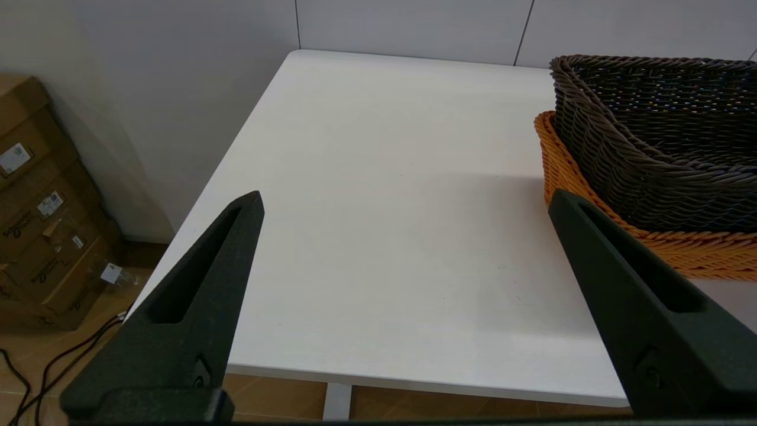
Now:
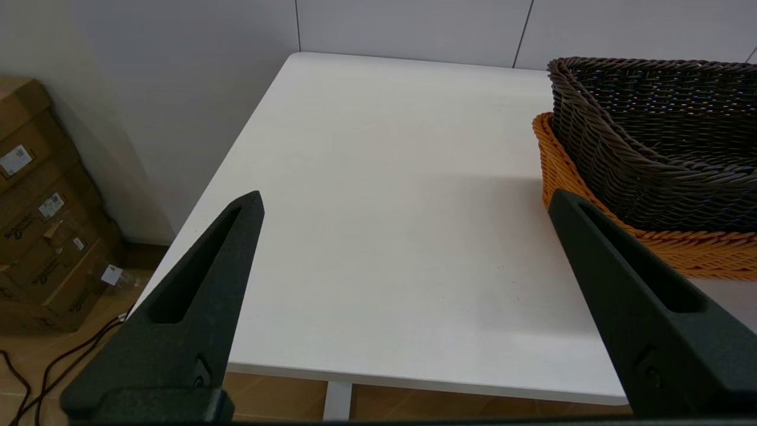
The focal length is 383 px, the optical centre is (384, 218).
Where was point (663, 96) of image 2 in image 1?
[667, 95]
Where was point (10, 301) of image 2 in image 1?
[9, 299]
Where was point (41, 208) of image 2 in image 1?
[40, 206]
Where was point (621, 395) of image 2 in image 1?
[621, 396]
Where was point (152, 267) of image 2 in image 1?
[151, 266]
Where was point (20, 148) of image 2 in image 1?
[18, 146]
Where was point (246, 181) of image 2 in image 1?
[246, 180]
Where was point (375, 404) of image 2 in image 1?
[375, 404]
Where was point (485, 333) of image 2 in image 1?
[485, 335]
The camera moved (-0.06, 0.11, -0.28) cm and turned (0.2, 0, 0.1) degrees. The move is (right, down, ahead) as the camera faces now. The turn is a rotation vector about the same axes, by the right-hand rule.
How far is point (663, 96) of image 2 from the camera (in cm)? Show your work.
Same point in image 1: (667, 95)
Lens distortion: small
Without the rotation = (667, 95) rotated by (-0.2, 0, -0.1) degrees = (666, 96)
Disparity in x = 666 - 663 = 3 px, too small to triangulate
Depth by eye ≈ 41.6 cm
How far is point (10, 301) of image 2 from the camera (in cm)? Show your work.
Same point in image 1: (9, 299)
Lens distortion: small
Without the rotation = (9, 299) rotated by (-0.2, 0, -0.1) degrees = (9, 301)
Disparity in x = 9 - 10 = -1 px, too small to triangulate
Depth by eye ≈ 87.9 cm
